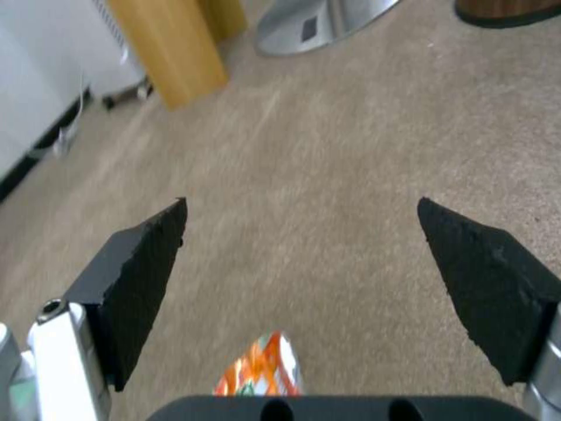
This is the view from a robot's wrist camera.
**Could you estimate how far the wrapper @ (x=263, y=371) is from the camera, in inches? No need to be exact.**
13 in

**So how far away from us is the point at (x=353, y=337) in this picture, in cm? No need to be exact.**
32 cm

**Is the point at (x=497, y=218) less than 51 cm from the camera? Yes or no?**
yes

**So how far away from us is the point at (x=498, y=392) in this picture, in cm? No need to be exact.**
24 cm

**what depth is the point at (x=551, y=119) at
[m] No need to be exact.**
0.36 m

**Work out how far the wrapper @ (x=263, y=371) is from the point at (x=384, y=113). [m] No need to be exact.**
0.38 m

